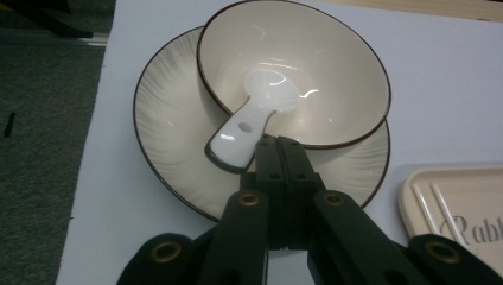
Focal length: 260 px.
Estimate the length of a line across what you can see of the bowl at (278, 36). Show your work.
True span: about 11.3 cm
Opposite edges: (204, 27), (384, 117)
Span in pixels = sqrt((384 - 204)^2 + (117 - 27)^2) = 201 px
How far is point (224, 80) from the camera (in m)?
0.174
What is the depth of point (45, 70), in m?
0.979
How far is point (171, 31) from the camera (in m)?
0.253
